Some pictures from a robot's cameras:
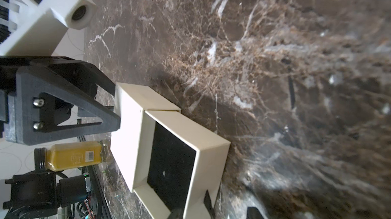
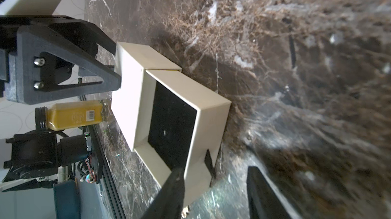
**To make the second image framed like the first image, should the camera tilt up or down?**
Up

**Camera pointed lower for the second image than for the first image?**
Yes

